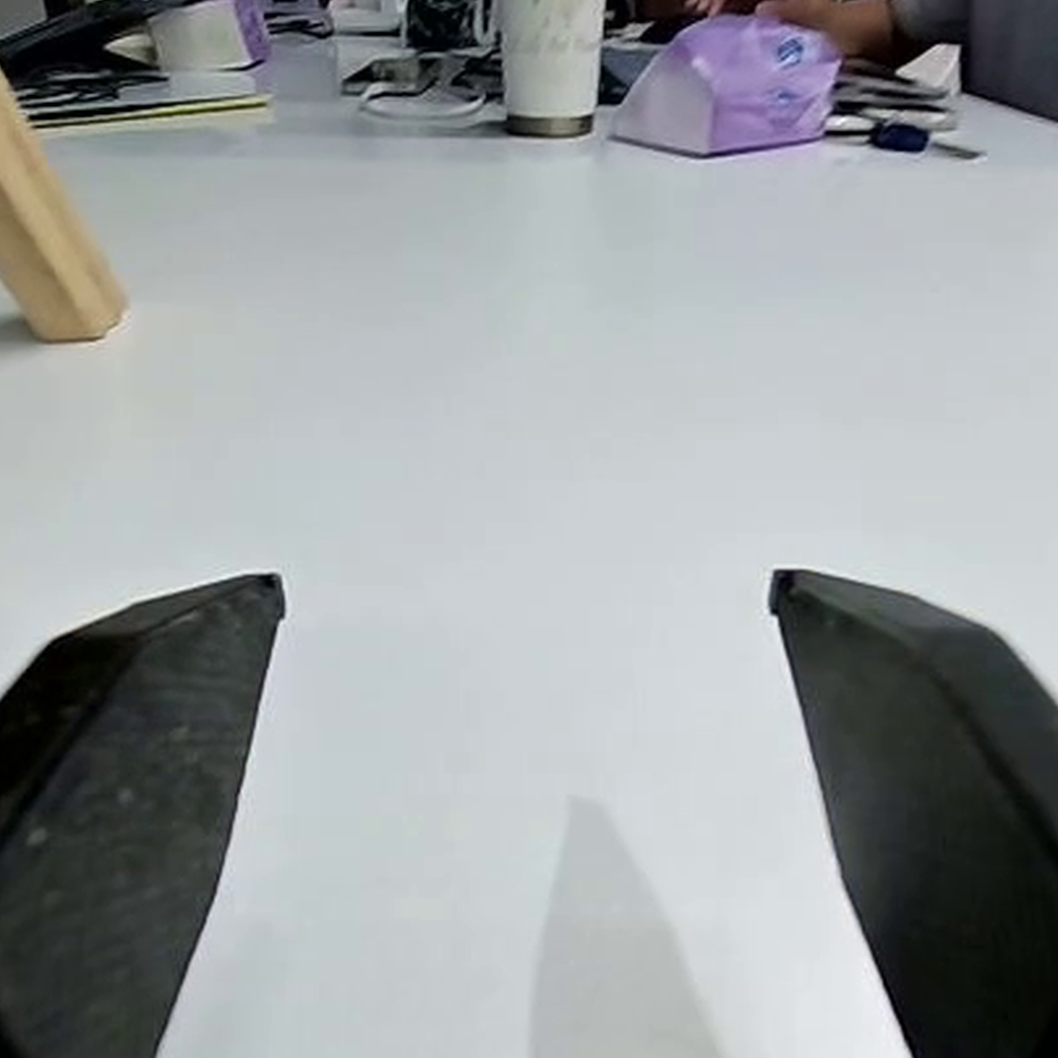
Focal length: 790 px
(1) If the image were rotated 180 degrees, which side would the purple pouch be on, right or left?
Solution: left
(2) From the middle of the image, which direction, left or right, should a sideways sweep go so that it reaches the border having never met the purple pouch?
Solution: left
